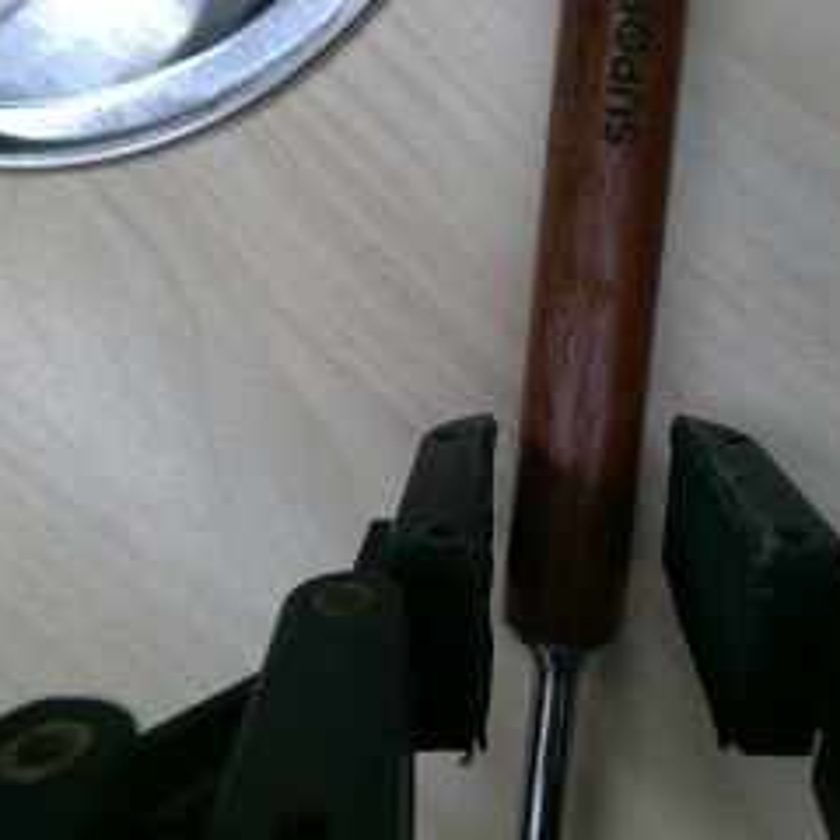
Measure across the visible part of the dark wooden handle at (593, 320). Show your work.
Physical size ~ 1.4 cm
Edge pixels: (532, 314), (651, 326)
Apparent size = sqrt((651 - 532)**2 + (326 - 314)**2) = 120 px
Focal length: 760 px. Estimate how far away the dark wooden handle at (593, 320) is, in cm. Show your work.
Depth = focal length * physical size / apparent size = 760 * 1.4 / 120 = 8.9 cm
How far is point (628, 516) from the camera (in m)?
0.091
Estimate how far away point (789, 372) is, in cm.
11.9
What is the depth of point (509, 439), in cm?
12.1
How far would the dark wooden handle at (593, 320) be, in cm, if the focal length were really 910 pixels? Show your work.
Depth = focal length * physical size / apparent size = 910 * 1.4 / 120 = 10.6 cm
